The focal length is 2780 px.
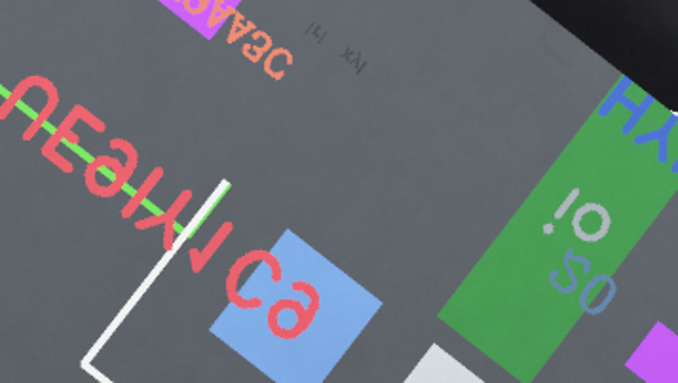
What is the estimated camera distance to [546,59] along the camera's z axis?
510 millimetres

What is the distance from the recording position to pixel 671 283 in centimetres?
51.0

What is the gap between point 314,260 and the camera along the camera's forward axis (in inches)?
19.80

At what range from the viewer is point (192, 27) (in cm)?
50.3
